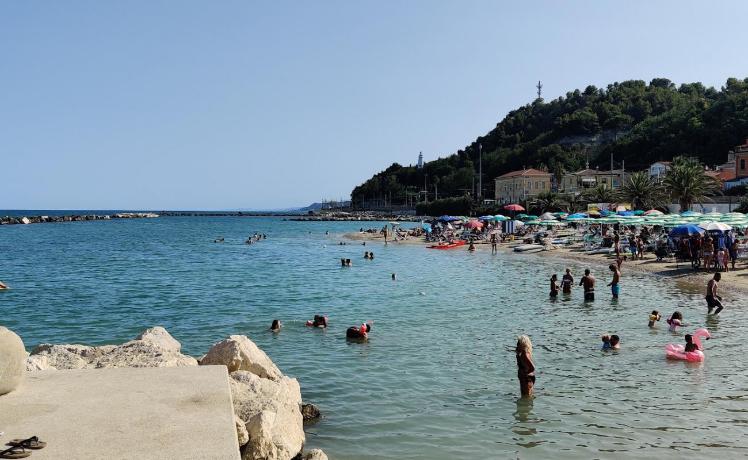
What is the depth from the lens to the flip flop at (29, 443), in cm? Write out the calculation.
Opposite edges: (7, 444), (46, 443)
Physical size across the line of sight ≈ 34.2 cm
Apparent size = √((46 − 7)² + (444 − 443)²) = 39 px
Focal length ≈ 570 px
Depth = focal length × physical size / apparent size = 570 × 34.2 / 39 = 499.8 cm
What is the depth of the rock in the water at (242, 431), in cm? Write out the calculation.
Opposite edges: (236, 415), (241, 447)
Physical size across the line of sight ≈ 38.0 cm
Apparent size = √((241 − 236)² + (447 − 415)²) = 32 px
Depth = focal length × physical size / apparent size = 570 × 38.0 / 32 = 676.9 cm
